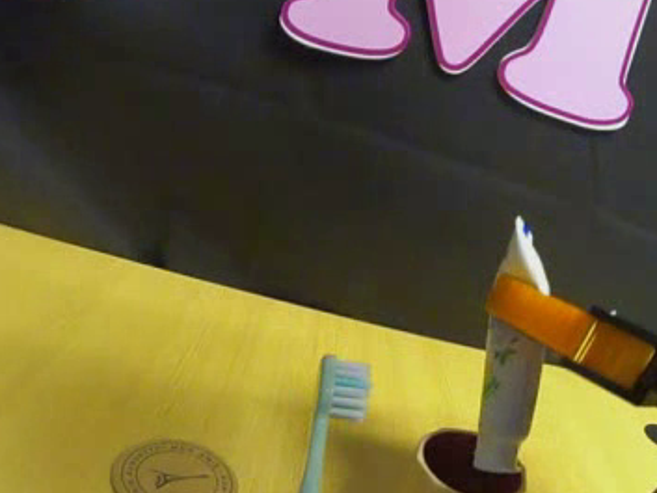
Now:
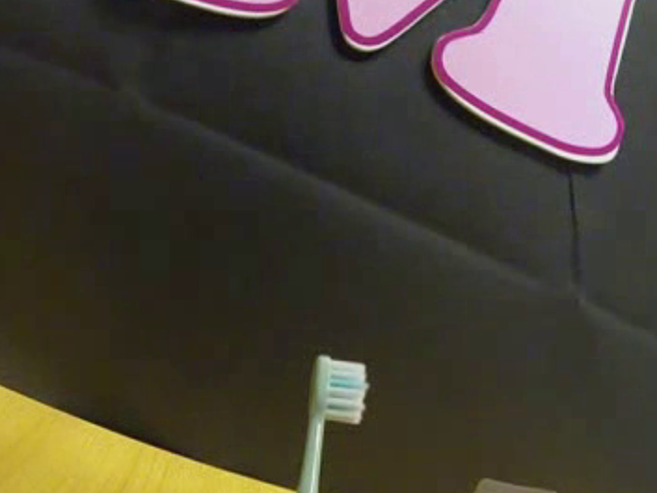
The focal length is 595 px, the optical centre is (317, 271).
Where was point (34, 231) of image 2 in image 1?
[248, 194]
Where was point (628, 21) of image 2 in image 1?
[640, 28]
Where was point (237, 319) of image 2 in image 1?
[384, 236]
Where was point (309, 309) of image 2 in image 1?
[428, 228]
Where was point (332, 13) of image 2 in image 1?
[430, 50]
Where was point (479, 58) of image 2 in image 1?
[530, 70]
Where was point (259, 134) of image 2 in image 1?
[390, 129]
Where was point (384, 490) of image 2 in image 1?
[475, 331]
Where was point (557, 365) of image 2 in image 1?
[585, 256]
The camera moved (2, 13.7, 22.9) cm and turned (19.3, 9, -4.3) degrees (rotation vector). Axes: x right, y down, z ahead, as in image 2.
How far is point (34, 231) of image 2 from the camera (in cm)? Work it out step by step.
In image 1: (248, 194)
Lens distortion: too large to triangulate
Depth ≈ 36.9 cm
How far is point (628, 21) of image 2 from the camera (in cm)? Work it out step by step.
In image 1: (640, 28)
Lens distortion: too large to triangulate
Depth ≈ 35.3 cm
